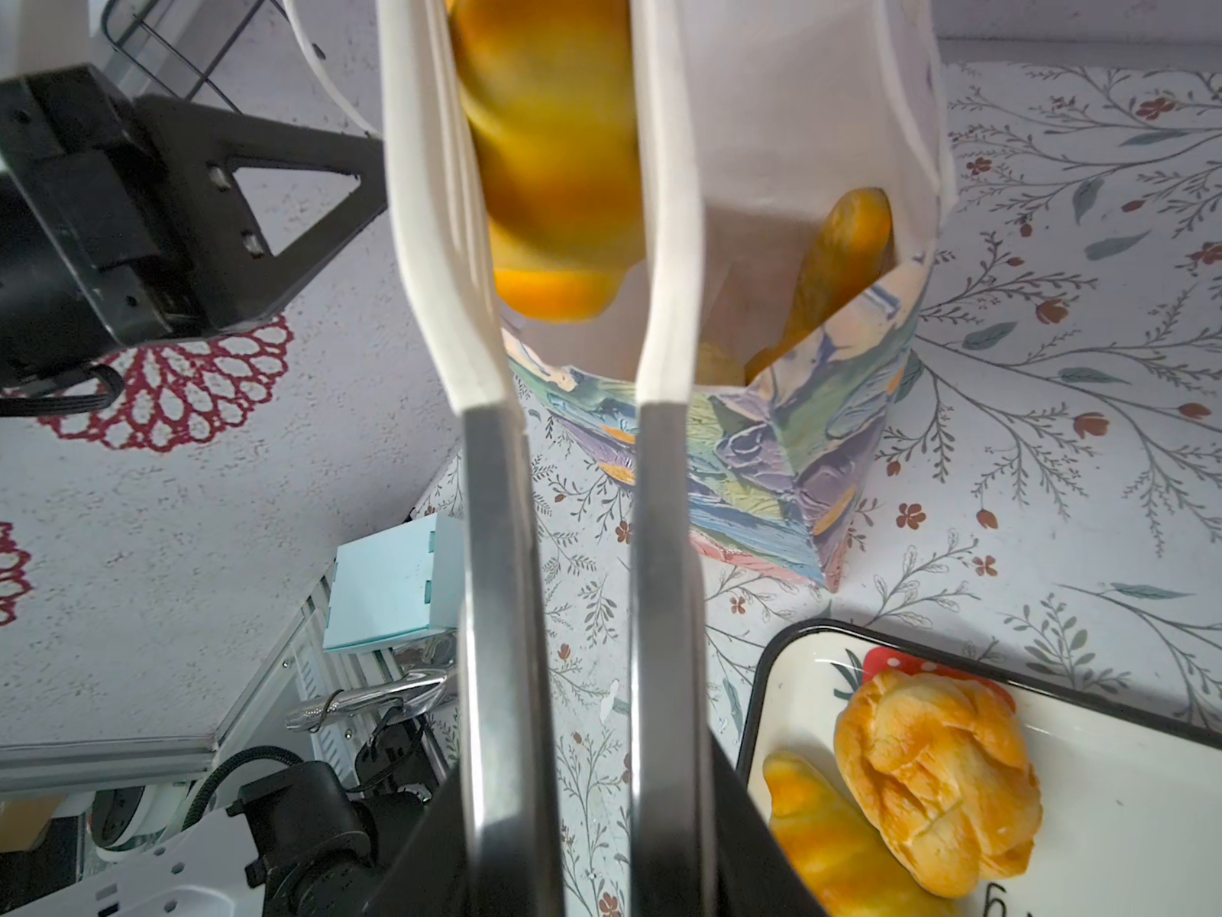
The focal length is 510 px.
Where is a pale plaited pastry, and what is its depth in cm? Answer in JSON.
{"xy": [928, 740], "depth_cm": 25.0}
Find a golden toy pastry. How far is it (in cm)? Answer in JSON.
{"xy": [836, 851], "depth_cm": 25.9}
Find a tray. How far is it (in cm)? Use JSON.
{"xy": [1188, 819], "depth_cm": 22.9}
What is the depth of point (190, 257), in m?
0.169
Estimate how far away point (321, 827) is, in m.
0.325
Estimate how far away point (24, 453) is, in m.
0.410
